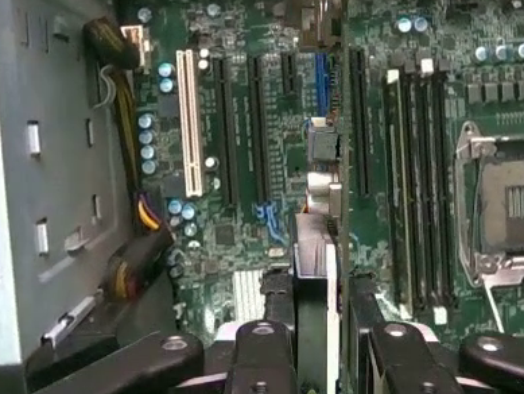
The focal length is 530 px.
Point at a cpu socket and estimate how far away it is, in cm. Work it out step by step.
Position in the image: (515, 181)
Edges: (514, 135), (522, 281)
Size in pixels = √((522 - 514)² + (281 - 135)²) = 146 px
Actual size ≈ 8.8 cm
Depth = focal length · actual size / size in pixels = 530 · 8.8 / 146 = 31.9 cm
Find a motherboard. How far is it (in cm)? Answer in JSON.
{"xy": [492, 88], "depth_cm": 32.0}
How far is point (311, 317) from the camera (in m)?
0.135
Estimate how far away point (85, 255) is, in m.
0.249
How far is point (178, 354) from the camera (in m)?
0.096
